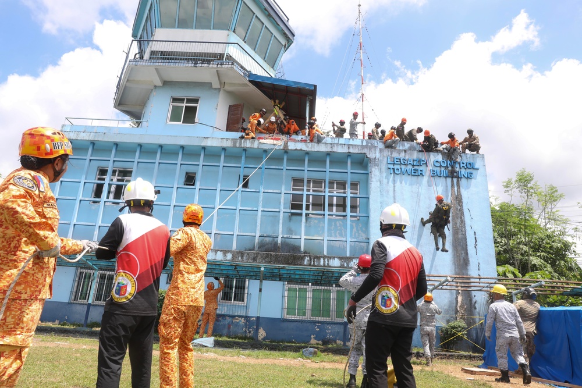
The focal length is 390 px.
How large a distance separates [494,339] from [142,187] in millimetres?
8515

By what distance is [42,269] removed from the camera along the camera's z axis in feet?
8.77

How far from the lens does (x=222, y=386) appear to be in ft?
17.1

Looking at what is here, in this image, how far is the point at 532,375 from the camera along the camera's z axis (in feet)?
26.6

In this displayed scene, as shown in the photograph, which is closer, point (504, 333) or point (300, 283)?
point (504, 333)

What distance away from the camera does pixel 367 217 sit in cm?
1376

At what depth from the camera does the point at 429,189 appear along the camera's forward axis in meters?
13.9

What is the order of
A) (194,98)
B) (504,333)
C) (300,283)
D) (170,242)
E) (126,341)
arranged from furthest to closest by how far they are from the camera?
(194,98), (300,283), (504,333), (170,242), (126,341)

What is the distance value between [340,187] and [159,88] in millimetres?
8666

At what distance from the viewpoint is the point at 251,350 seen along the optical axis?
34.2 ft

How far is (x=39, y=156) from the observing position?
9.11 feet

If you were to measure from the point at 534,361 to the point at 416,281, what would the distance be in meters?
6.32

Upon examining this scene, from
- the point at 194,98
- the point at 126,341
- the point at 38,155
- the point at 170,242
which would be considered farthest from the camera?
the point at 194,98

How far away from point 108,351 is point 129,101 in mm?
17148

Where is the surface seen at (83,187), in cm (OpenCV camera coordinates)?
(-741, -25, 1409)

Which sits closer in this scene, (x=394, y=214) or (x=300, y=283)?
(x=394, y=214)

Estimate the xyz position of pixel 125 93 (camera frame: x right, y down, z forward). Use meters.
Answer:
(-7.36, -4.45, 17.55)

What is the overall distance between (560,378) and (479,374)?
1.41 metres

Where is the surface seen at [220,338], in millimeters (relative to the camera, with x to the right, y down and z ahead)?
(-2285, 4664, 12750)

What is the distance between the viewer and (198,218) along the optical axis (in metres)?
4.44

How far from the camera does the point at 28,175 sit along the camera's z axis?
8.65 ft

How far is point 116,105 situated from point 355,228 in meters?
12.5

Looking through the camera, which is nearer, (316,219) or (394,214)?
(394,214)
